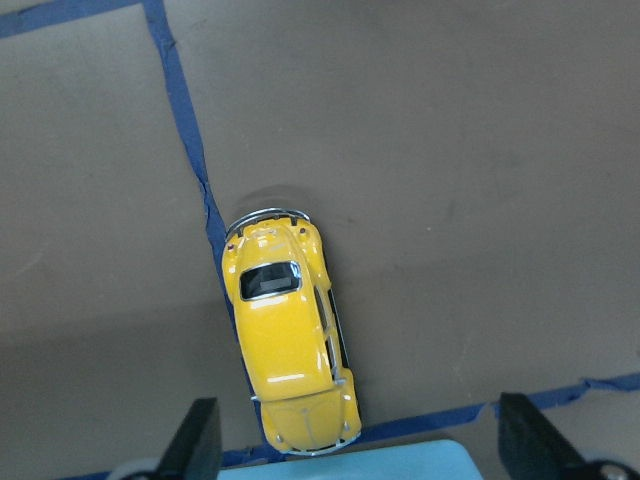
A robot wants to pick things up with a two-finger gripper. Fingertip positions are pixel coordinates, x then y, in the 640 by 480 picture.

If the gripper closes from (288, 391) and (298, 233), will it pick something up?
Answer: No

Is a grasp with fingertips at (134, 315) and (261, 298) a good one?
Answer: No

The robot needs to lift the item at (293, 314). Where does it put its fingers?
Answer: [[231, 341], [358, 315]]

